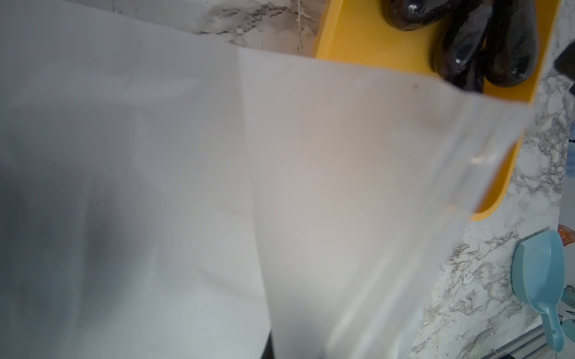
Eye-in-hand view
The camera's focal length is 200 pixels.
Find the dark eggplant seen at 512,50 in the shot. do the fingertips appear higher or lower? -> Lower.
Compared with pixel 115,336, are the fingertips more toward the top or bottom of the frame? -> Top.
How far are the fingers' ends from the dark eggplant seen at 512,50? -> 11.6 inches.
